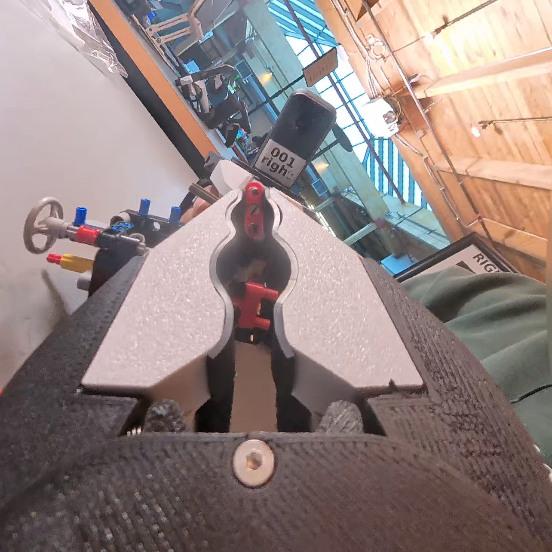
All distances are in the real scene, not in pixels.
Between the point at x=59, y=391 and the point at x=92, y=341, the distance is one centimetre.
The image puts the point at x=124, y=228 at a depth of fourteen centimetres.
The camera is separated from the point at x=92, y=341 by seven centimetres.
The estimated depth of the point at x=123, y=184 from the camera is thirty-one centimetres.
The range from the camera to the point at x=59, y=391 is six centimetres.
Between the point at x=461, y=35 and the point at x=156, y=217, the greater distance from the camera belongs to the point at x=461, y=35.
